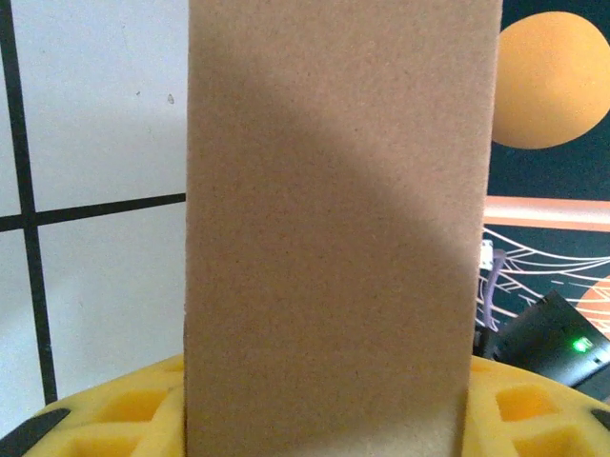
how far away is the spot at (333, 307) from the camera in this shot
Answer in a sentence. The z-distance from the camera to the spot at (333, 307) is 2.4 in.
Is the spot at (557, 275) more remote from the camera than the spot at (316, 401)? yep
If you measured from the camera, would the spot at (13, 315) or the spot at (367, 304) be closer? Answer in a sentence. From the camera's viewpoint, the closer of the spot at (13, 315) and the spot at (367, 304) is the spot at (367, 304).
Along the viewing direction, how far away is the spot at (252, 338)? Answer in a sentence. The spot at (252, 338) is at a depth of 2.4 in.
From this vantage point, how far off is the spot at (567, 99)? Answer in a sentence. From where the picture was taken, the spot at (567, 99) is about 19.9 in away.
